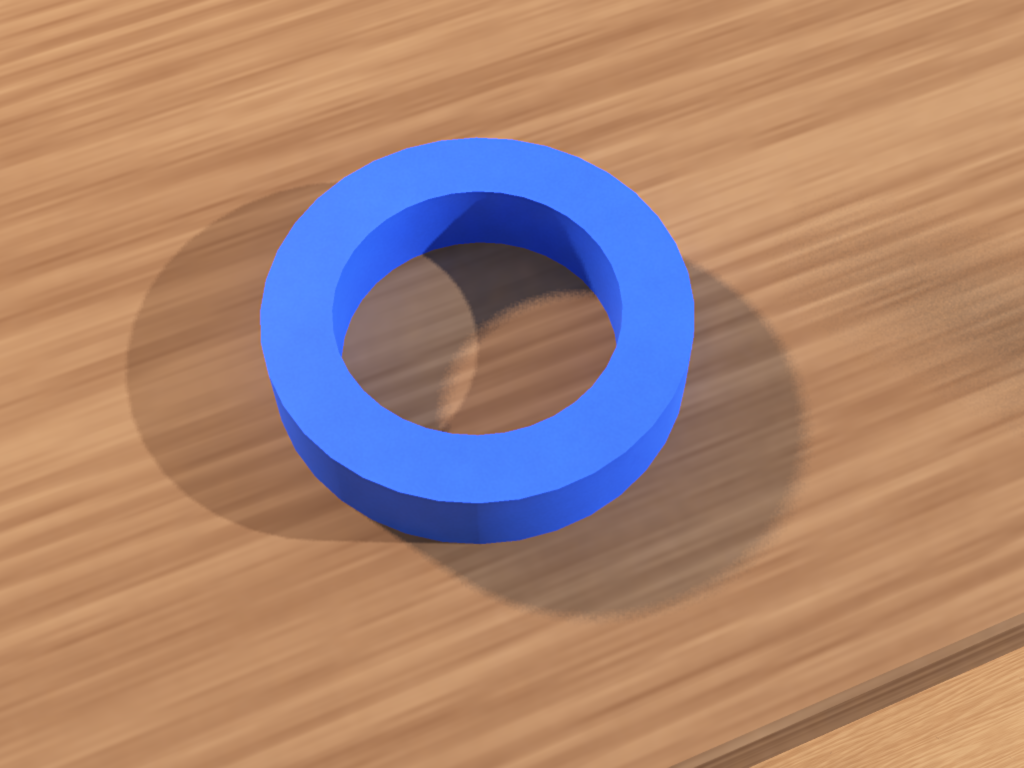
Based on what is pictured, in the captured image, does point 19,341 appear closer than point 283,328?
No

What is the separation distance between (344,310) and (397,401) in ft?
0.096

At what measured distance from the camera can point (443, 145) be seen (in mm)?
435

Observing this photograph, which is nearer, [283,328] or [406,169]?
[283,328]

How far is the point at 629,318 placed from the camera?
40.6cm

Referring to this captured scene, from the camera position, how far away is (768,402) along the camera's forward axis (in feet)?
1.380

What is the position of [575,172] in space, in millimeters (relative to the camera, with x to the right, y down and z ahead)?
(18, -58, 430)

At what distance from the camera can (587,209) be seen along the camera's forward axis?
0.424 m

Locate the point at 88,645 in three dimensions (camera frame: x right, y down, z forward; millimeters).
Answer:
(-105, 65, 387)

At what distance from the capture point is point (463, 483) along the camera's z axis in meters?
0.382

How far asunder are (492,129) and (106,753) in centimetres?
21.1

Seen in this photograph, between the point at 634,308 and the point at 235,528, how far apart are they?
0.388ft

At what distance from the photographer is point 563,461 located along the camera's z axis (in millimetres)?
385

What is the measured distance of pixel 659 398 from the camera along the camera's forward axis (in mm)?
394

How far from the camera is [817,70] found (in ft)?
1.574

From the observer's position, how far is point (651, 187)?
457mm

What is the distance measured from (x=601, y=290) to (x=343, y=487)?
0.303 ft

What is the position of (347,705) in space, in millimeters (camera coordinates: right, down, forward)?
(-40, 78, 379)

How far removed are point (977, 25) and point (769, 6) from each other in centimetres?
6.5

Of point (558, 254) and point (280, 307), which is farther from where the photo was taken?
point (558, 254)

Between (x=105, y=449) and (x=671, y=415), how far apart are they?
5.91 inches
